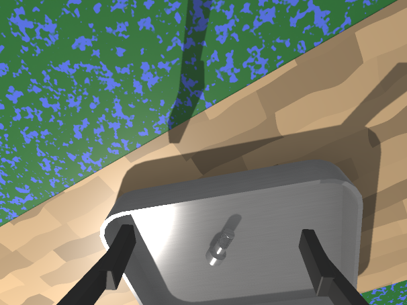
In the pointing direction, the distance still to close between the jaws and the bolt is 3.0 cm.
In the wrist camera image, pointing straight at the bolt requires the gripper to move down.
